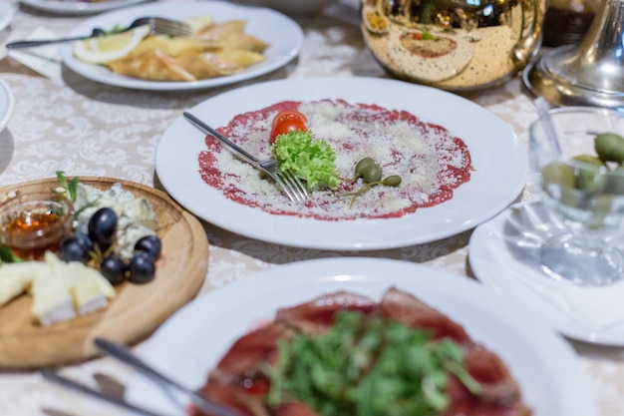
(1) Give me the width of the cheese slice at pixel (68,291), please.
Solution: 0.042 m
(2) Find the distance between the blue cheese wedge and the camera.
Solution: 0.756 m
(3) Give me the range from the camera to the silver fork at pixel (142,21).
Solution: 1.128 m
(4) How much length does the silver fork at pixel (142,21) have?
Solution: 0.201 m
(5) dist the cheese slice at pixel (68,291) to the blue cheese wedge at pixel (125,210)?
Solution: 0.096 m
